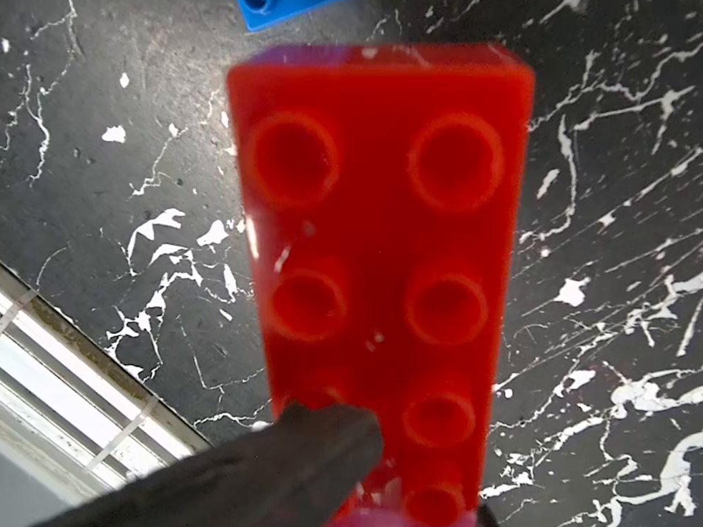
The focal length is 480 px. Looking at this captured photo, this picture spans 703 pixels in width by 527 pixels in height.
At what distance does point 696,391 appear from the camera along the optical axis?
189 mm

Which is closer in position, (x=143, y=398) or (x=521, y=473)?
(x=521, y=473)

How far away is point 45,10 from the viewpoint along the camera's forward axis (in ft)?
0.563

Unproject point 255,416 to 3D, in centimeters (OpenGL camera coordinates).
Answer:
(-4.5, -6.9, -23.9)

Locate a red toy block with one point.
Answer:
(377,236)

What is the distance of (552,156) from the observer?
0.161 m

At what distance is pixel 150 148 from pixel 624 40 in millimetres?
168

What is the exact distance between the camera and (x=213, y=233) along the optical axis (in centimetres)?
19.8

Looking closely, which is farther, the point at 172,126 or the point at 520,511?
the point at 520,511

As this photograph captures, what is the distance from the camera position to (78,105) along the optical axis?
0.185m

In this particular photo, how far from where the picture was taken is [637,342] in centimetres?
18.5

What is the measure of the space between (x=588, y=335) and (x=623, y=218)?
0.048 m

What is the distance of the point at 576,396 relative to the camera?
201 millimetres

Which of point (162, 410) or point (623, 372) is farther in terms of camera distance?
point (162, 410)

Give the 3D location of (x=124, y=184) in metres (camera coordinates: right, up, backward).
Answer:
(-0.088, 0.029, -0.196)

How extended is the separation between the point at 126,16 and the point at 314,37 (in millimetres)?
65

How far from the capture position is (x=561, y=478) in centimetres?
22.3

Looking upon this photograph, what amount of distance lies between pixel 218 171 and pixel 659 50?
0.155 meters
